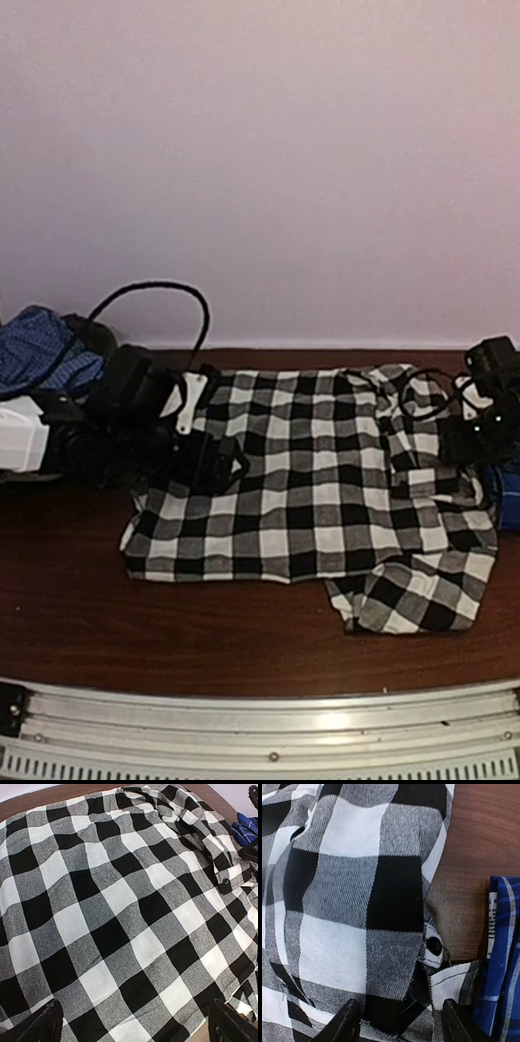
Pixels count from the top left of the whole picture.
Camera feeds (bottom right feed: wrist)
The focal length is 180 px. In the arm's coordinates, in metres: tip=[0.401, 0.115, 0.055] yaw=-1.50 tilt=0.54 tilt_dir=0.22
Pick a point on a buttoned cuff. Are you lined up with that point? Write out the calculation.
Buttoned cuff: at (434, 945)
Where the gripper would land: (401, 1009)
Offset right in the image ≈ 0.021 m
Offset up in the image ≈ 0.036 m
Image right, in the arm's axes = (cos(yaw), sin(yaw)) = (cos(-1.50), sin(-1.50)) = (0.071, -0.997)
Image up, in the arm's axes = (-sin(yaw), cos(yaw)) = (0.997, 0.071)
Move = offset right × image right + offset up × image up = 0.021 × (0.071, -0.997) + 0.036 × (0.997, 0.071) = (0.037, -0.018) m
Goal = tip + move = (0.401, 0.115) + (0.037, -0.018) = (0.438, 0.097) m
Distance to move = √(0.037² + (-0.018)²) = 0.041 m
Lined up (within 0.02 m)? 0.041 ≥ 0.02, so no
